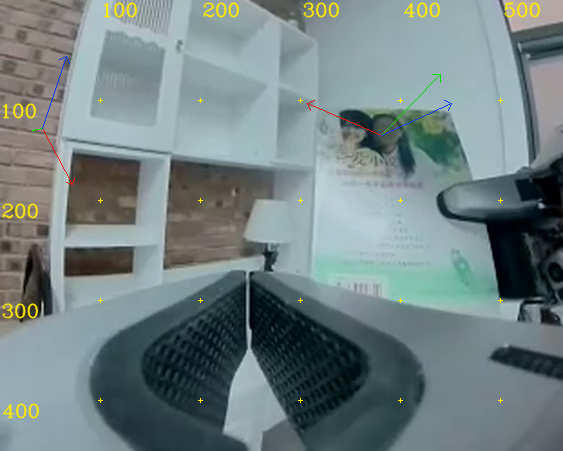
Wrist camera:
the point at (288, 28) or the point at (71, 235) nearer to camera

The point at (71, 235)

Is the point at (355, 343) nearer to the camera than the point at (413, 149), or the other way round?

The point at (355, 343)

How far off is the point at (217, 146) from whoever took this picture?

109.3 cm

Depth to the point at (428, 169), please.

22.3 cm

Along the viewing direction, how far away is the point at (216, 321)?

9.7 cm

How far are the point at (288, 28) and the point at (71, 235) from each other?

111.0 cm

